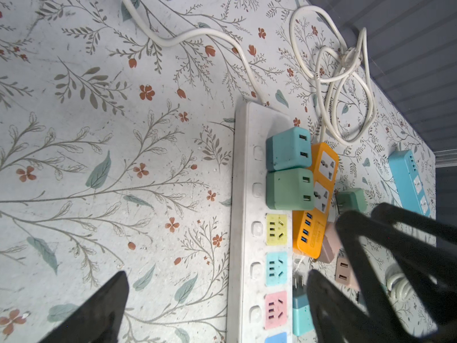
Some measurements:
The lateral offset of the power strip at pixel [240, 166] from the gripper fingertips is 29 mm right.
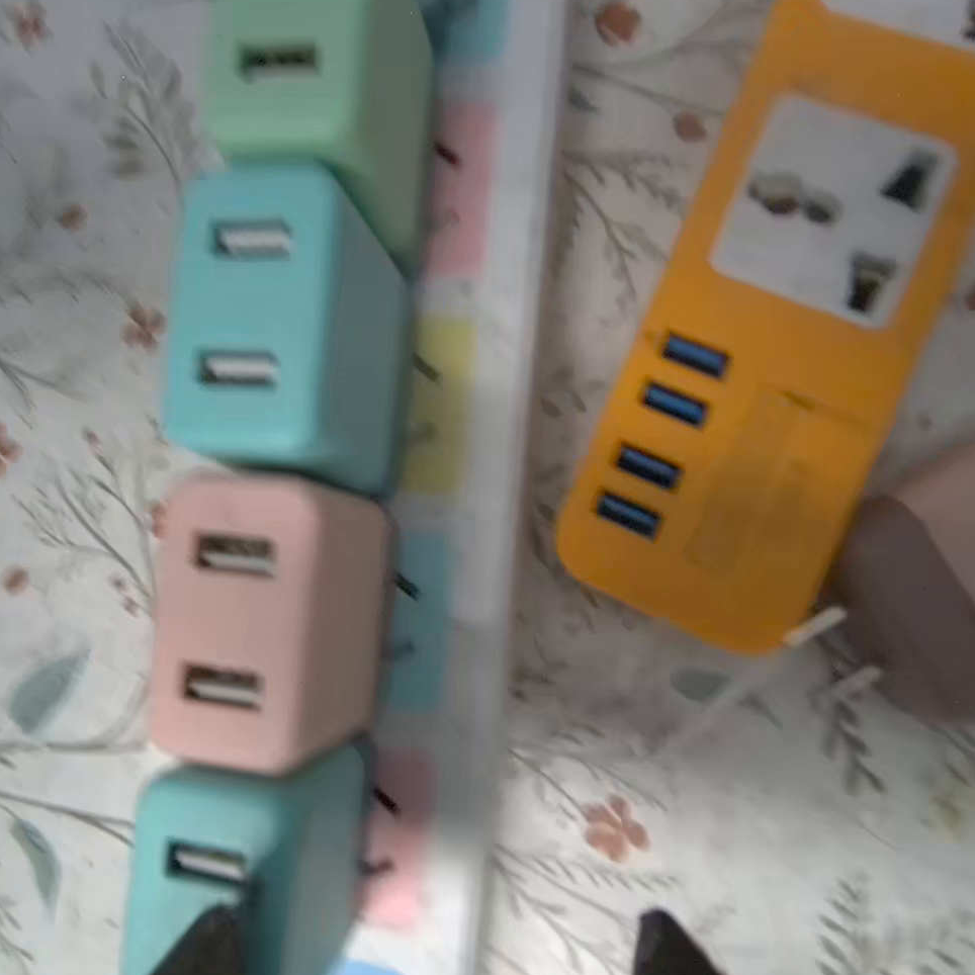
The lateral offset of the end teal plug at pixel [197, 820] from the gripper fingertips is 37 mm left.
